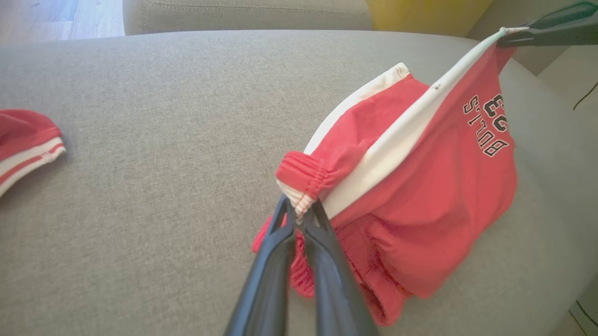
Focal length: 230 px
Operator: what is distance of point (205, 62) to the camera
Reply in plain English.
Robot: From the look of it, point (205, 62) is 10.0 inches from the camera.
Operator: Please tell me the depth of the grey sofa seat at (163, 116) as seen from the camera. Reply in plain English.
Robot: From the lens, the grey sofa seat at (163, 116) is about 7.9 inches away.
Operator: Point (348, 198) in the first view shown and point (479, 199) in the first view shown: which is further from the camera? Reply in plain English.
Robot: Comparing point (348, 198) in the first view shown with point (479, 199) in the first view shown, the object at greater depth is point (479, 199) in the first view shown.
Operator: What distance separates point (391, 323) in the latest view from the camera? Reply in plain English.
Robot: Along the camera's viewing axis, point (391, 323) in the latest view is 5.5 inches out.
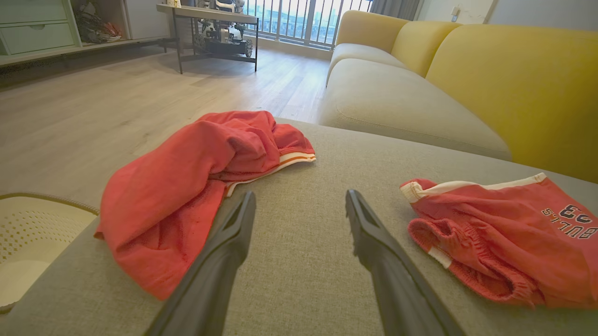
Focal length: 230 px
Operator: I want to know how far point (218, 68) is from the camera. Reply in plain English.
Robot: Point (218, 68) lies at roughly 84.1 inches from the camera.
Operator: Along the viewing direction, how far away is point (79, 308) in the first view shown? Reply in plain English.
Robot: Looking through the camera, point (79, 308) in the first view shown is about 4.9 inches away.
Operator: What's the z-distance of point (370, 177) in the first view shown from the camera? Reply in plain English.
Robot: Point (370, 177) in the first view shown has a depth from the camera of 4.6 inches.
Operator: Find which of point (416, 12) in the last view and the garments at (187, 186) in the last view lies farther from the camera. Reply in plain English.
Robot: Measured from the camera, the farther of point (416, 12) in the last view and the garments at (187, 186) in the last view is point (416, 12) in the last view.
